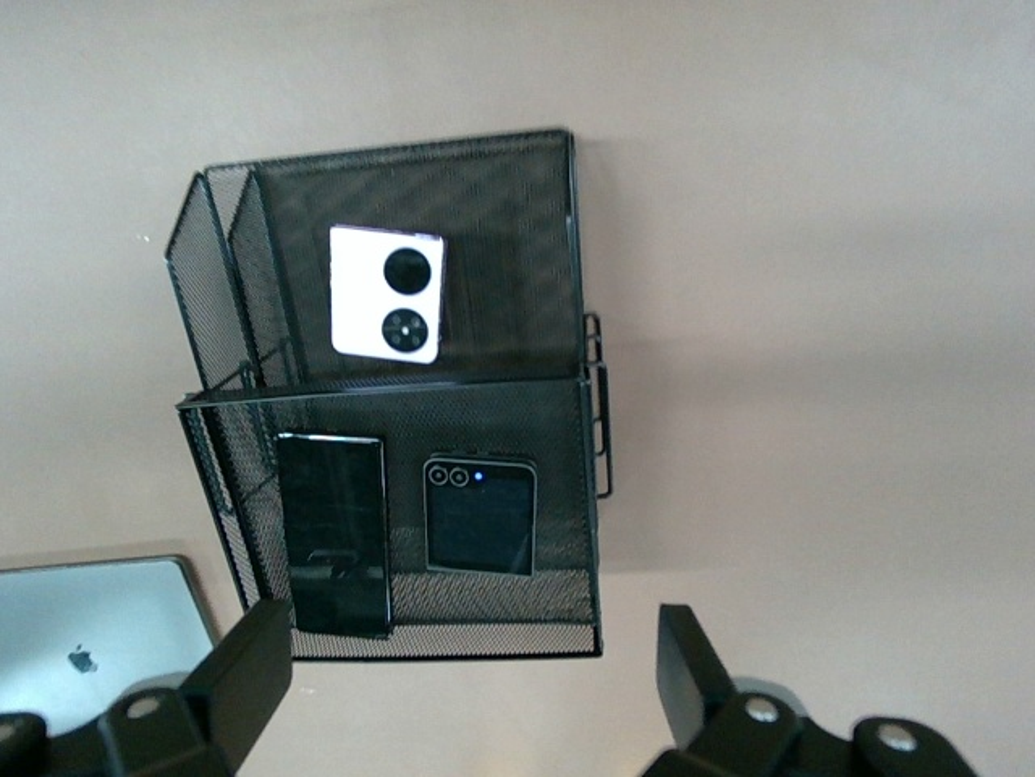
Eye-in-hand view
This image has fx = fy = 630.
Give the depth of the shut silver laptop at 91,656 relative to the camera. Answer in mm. Maybe 658 millimeters.
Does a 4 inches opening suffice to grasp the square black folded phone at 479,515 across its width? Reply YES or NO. YES
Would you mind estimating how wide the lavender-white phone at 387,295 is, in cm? Roughly 7.5 centimeters.
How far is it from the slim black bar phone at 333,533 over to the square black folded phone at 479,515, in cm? Approximately 10.3 centimeters.
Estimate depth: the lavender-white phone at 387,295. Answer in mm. 417 millimeters, roughly.
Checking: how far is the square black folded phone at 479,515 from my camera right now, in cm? The depth is 40.1 centimeters.
